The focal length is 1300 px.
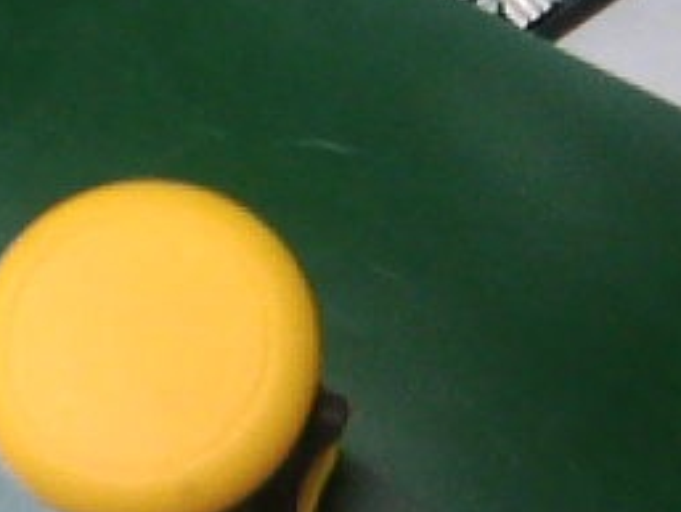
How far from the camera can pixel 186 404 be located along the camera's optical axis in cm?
12.5

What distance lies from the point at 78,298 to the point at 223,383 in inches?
0.69

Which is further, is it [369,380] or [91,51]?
[91,51]

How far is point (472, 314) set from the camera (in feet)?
0.705

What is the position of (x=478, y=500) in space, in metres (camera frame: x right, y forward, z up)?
(0.021, 0.204, -0.037)

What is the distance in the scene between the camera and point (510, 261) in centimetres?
21.8

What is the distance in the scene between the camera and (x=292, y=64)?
0.758 feet

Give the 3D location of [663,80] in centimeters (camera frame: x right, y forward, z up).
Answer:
(6.9, 30.4, 3.8)

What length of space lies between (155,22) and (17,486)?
87 mm

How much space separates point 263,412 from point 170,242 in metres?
0.020

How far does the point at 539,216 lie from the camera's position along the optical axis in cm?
22.1

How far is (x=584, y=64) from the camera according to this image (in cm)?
23.1

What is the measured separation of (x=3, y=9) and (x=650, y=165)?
115mm

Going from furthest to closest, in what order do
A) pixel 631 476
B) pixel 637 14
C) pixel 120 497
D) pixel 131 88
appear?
pixel 637 14 → pixel 131 88 → pixel 631 476 → pixel 120 497

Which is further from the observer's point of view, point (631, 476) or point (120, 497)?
point (631, 476)

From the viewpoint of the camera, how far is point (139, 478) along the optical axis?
0.123m

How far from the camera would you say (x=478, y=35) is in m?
0.233

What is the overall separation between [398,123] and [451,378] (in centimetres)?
4.5

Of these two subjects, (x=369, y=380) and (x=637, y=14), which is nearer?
(x=369, y=380)

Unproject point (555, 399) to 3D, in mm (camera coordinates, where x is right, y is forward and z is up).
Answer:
(33, 210, -22)

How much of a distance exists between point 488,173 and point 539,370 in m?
0.034

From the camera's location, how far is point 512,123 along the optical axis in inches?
8.94

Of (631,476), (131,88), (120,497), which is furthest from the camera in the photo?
(131,88)
